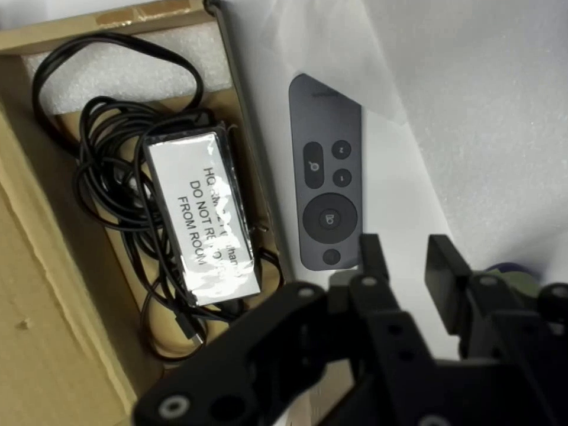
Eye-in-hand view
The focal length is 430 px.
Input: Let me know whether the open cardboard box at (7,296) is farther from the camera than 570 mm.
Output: no
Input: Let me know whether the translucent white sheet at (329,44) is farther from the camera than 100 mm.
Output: yes
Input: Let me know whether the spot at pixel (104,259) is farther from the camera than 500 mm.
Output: no
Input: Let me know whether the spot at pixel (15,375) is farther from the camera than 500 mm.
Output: no
